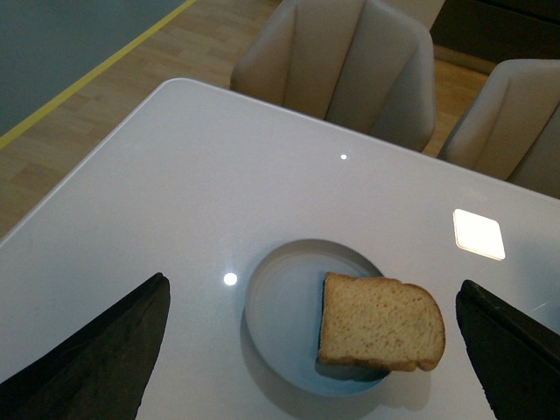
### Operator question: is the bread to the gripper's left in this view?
No

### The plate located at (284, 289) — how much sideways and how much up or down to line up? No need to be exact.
Left: 2 millimetres, then down: 232 millimetres

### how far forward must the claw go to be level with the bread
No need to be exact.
Around 202 millimetres

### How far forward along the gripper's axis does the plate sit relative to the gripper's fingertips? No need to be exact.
Around 257 millimetres

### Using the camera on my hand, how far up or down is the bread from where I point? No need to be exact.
Down: 235 millimetres

